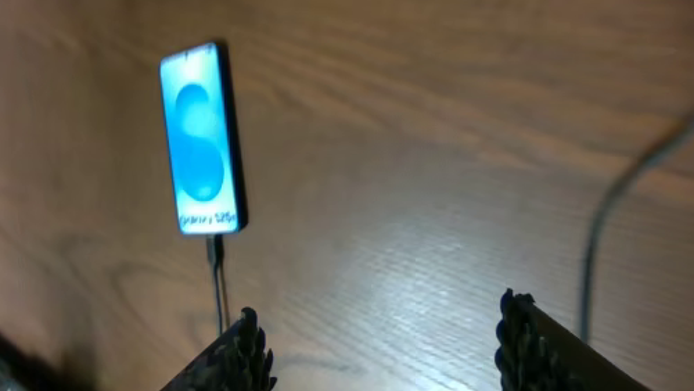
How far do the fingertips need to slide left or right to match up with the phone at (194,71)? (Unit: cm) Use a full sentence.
I need to move sideways to line up with the phone at (194,71), and the move is 14.8 cm left.
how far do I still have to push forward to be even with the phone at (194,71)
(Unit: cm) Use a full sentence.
Only counting the approach direction, the phone at (194,71) is forward of the fingertip plane by 31.0 cm.
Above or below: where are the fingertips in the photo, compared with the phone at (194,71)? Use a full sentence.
In the photo, the fingertips are below the phone at (194,71).
